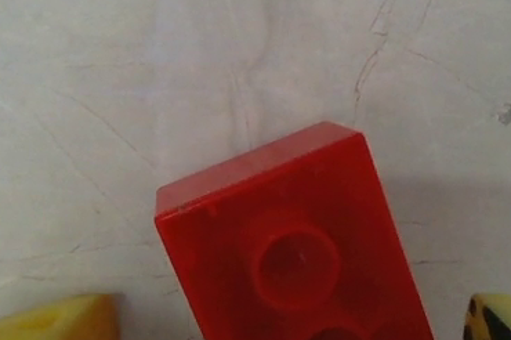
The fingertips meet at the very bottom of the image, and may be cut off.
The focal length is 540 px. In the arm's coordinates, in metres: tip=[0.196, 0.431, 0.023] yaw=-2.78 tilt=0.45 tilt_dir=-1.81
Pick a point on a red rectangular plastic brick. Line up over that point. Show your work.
Red rectangular plastic brick: pixel (281, 241)
Where the gripper would land: (290, 324)
Offset right in the picture ≈ -0.005 m
Offset up in the picture ≈ 0.019 m
Picture right, in the arm's axes = (cos(yaw), sin(yaw)) = (cos(-2.78), sin(-2.78)) = (-0.935, -0.354)
Picture up, in the arm's axes = (-sin(yaw), cos(yaw)) = (0.354, -0.935)
Move = offset right · picture right + offset up · picture up = -0.005 · (-0.935, -0.354) + 0.019 · (0.354, -0.935) = (0.011, -0.016) m
Target = tip + move = (0.196, 0.431) + (0.011, -0.016) = (0.207, 0.415) m
Length of the move = √(0.011² + (-0.016)²) = 0.019 m
Lined up to begin with (within 0.02 m)? 0.019 < 0.02, so yes
